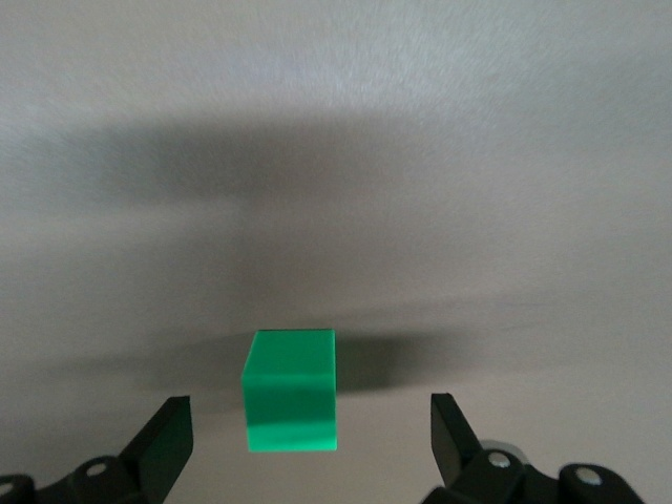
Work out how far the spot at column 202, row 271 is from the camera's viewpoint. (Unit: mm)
165

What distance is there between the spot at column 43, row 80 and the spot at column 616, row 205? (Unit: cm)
21.6

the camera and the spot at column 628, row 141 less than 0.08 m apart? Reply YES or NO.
NO

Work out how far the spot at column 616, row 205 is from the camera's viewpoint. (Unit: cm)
15.7

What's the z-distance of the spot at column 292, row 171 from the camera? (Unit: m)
0.152

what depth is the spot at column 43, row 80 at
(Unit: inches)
5.5

